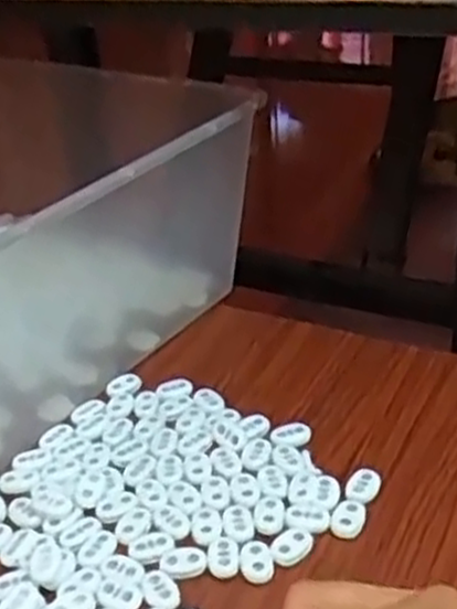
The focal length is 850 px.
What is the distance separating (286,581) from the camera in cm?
39.4

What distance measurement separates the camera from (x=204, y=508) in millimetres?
431

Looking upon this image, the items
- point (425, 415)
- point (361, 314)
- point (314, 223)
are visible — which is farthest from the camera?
point (314, 223)

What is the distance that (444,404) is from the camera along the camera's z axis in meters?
0.494

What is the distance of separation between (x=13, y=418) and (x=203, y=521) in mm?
146

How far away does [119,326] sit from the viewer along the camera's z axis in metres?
0.574

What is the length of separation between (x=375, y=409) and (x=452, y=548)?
0.342 ft

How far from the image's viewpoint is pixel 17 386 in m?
0.526

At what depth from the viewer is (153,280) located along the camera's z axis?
2.035ft

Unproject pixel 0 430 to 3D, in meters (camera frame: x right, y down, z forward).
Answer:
(-0.133, 0.074, 0.493)

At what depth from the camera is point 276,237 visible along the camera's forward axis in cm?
155.4

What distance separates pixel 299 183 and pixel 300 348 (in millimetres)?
942

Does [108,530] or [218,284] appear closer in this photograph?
[108,530]

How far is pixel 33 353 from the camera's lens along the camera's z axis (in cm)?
55.2

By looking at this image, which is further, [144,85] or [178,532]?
[144,85]

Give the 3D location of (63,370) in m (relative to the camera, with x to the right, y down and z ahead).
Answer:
(-0.105, 0.042, 0.537)

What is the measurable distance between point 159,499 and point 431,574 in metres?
0.138

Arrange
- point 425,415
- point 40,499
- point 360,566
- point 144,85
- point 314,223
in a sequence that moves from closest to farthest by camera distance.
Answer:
1. point 360,566
2. point 40,499
3. point 425,415
4. point 144,85
5. point 314,223

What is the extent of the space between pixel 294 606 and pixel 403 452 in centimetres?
18.8

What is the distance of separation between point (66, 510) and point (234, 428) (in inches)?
4.10

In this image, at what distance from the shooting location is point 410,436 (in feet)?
1.537

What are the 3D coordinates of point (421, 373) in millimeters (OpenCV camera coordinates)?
(116, 42, 516)

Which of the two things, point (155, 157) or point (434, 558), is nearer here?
point (434, 558)
